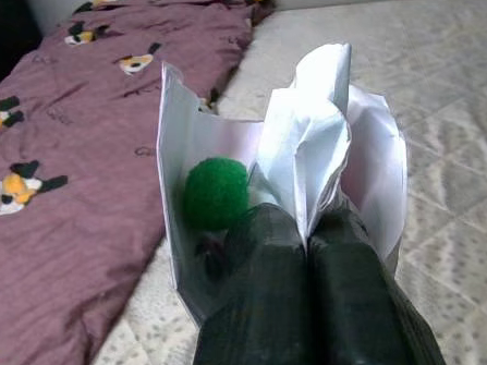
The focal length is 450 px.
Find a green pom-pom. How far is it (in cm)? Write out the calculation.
Pixel: (216, 196)
Endpoints: (215, 158), (215, 230)
Span in pixels = 230 − 158 = 72 px
Real span ≈ 1.6 cm
Depth = focal length × real span ÷ span in pixels = 450 × 1.6 ÷ 72 = 10.0 cm
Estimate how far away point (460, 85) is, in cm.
81.5
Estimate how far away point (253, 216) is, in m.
0.092
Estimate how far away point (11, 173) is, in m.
0.793
